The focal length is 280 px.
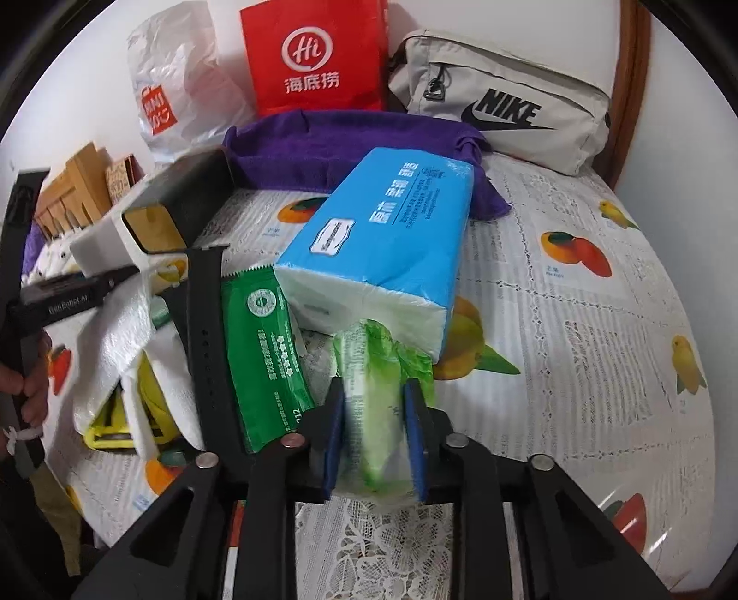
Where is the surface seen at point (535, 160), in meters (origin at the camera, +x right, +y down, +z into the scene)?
(0.244, -0.234, 0.336)

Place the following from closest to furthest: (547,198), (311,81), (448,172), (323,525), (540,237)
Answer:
(323,525) < (448,172) < (540,237) < (547,198) < (311,81)

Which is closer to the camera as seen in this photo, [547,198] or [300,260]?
[300,260]

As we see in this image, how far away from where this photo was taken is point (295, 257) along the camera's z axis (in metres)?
0.133

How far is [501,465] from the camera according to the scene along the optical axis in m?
0.070

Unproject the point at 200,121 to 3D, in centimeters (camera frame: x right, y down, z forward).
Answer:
(-30.3, -33.4, 33.9)

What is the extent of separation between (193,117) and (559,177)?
60.1cm

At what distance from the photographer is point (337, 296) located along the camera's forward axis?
132mm

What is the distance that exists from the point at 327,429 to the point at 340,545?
7.5 cm

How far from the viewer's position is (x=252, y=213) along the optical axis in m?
0.259

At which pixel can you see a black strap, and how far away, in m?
(205,332), 0.135 m

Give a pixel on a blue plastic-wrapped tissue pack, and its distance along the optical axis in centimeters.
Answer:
[387,239], 13.5 centimeters

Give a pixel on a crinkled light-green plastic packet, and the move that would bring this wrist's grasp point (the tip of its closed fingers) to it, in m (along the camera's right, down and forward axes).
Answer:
(375, 392), offset (-0.001, -0.007, -0.025)

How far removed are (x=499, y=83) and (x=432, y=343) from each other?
1.278 ft

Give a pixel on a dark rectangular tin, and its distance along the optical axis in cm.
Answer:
(184, 203), 20.8 cm

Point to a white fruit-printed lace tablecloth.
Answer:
(577, 360)

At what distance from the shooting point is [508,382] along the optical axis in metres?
0.149

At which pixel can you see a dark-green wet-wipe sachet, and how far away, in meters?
[264, 356], 0.138 meters

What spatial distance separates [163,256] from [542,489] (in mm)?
336

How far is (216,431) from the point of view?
11.3 centimetres

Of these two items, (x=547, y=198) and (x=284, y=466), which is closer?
(x=284, y=466)

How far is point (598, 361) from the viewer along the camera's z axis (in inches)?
5.98

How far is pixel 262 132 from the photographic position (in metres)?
0.367
